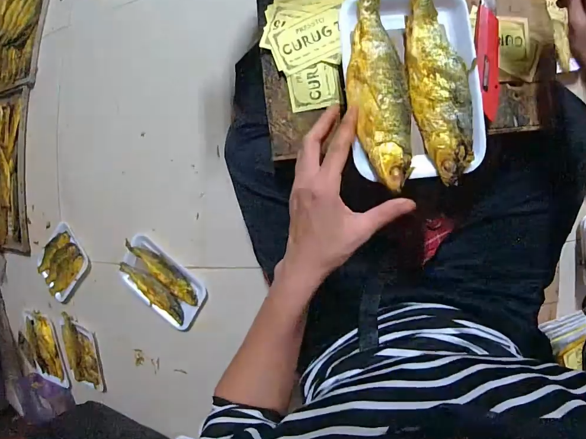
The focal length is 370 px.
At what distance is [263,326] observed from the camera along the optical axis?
341mm

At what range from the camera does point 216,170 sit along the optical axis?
0.665 m

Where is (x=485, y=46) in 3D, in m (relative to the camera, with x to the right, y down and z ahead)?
(0.207, -0.187, 0.323)

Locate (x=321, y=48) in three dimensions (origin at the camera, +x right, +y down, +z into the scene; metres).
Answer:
(0.028, -0.190, 0.375)

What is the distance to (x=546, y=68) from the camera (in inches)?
13.63

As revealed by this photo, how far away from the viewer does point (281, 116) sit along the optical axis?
0.403 meters

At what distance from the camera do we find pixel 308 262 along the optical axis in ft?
1.053

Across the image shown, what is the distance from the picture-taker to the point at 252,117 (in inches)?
18.50

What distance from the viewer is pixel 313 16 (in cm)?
37.0

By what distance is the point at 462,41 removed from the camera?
28.9 cm

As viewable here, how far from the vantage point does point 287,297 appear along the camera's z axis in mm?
329
